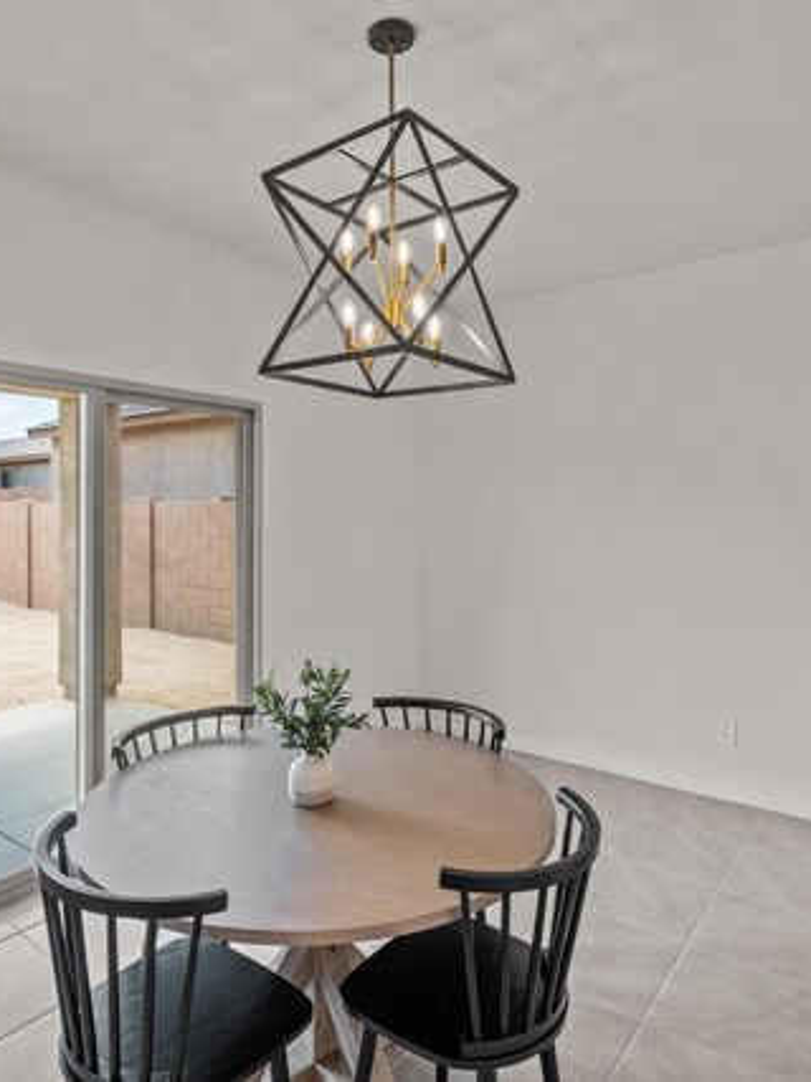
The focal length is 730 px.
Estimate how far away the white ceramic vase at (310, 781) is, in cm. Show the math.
Opposite edges: (310, 755), (310, 808)
Real span ≈ 14.3 cm
Apparent span = 808 - 755 = 53 px
Distance = focal length × real span / apparent span = 730 × 14.3 / 53 = 197.0 cm
